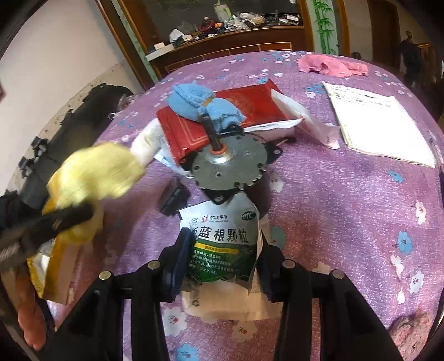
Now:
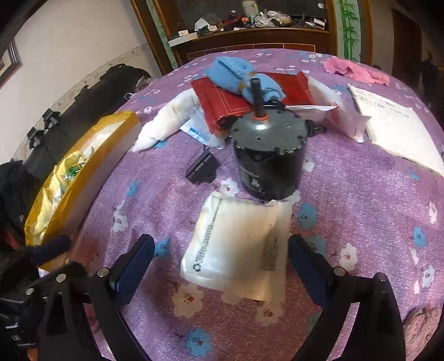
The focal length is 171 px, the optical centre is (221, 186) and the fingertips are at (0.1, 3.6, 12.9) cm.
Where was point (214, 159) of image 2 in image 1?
[185, 189]
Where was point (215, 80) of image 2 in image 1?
[176, 109]
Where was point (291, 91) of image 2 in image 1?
[258, 105]
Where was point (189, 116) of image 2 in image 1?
[160, 146]
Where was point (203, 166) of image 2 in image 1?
[174, 199]
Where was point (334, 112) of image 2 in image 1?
[303, 123]
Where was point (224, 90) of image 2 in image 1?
[186, 119]
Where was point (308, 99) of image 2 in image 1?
[278, 109]
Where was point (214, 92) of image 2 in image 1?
[176, 122]
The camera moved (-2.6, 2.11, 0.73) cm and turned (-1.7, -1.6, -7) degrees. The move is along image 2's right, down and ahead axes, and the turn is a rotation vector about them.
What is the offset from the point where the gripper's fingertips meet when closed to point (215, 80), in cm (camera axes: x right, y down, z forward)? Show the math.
Match in image 1: (176, 109)
Lens distortion: too large to triangulate
Depth ≈ 15.0 cm
Right of the camera ≈ -0.5 cm
Down from the camera ≈ -10.9 cm
From the fingertips = (right, down, depth) − fingertips = (-0.5, -10.9, 15.0) − (0.1, 3.6, 12.9) = (-0.6, -14.5, 2.1) cm
Between the fingers? no
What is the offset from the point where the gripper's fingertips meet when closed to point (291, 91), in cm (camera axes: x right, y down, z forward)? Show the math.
Match in image 1: (258, 105)
Lens distortion: too large to triangulate
Depth ≈ 17.3 cm
Right of the camera ≈ 8.7 cm
Down from the camera ≈ -11.7 cm
From the fingertips = (right, down, depth) − fingertips = (8.7, -11.7, 17.3) − (0.1, 3.6, 12.9) = (8.6, -15.3, 4.4) cm
Between the fingers? no
